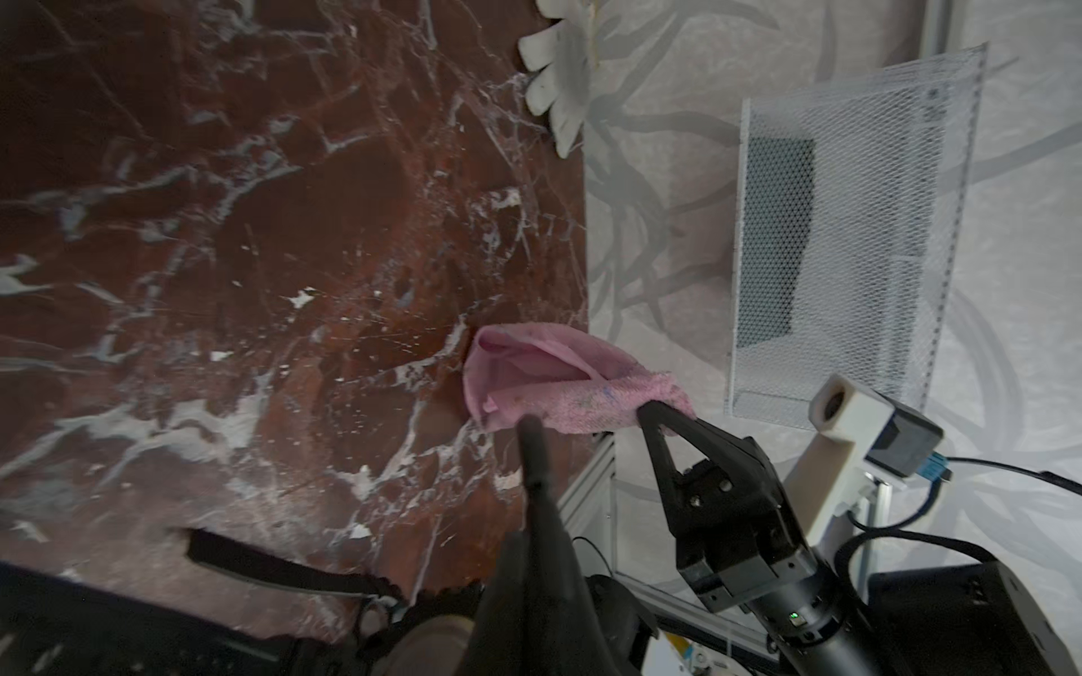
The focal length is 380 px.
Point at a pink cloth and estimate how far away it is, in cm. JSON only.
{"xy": [550, 372], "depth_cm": 29.1}
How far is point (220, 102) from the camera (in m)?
0.191
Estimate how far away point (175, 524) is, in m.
0.188
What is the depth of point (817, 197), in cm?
45.4
